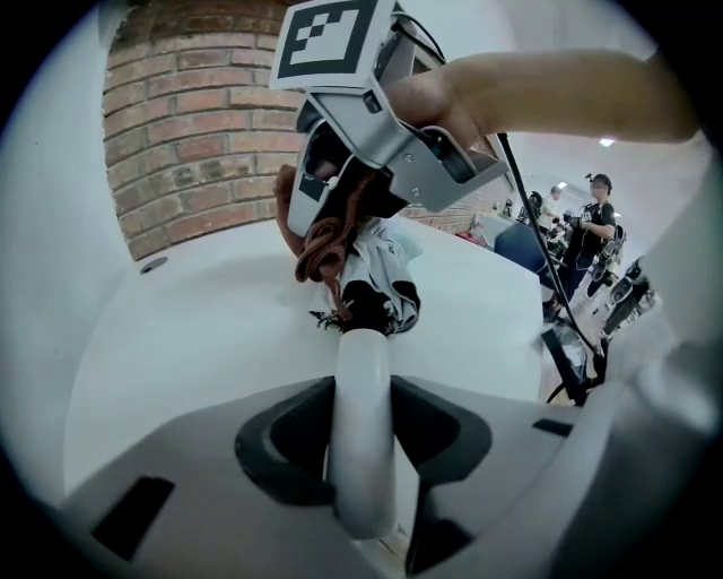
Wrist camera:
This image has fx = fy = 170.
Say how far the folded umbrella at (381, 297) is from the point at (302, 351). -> Approximately 8 cm.
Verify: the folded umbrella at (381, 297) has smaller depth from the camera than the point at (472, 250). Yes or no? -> Yes.
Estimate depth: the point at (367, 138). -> 8 cm or so.
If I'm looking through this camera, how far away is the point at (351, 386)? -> 10 cm.
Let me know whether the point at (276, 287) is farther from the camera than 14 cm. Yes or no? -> Yes.
